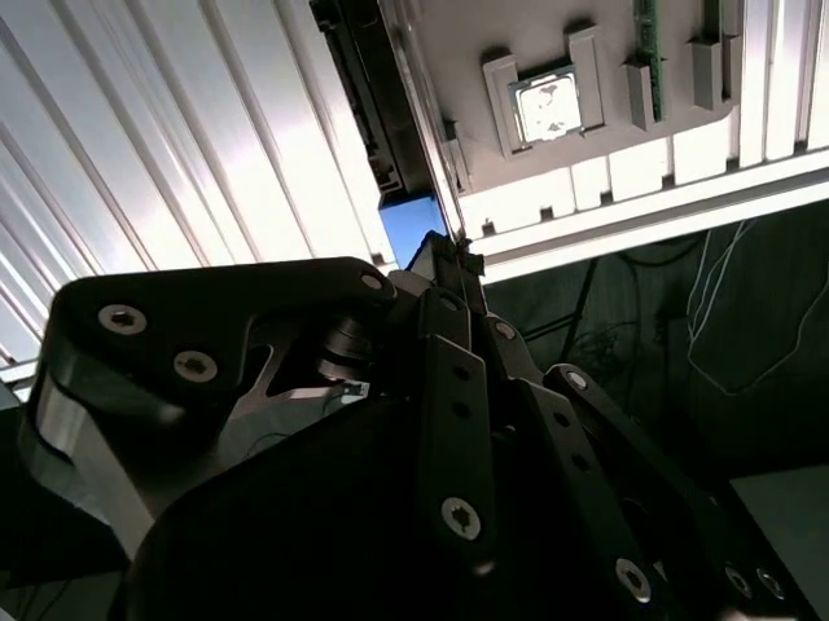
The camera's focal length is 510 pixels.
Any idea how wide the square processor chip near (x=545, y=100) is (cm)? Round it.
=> 3 cm
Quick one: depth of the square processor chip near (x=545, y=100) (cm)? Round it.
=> 28 cm
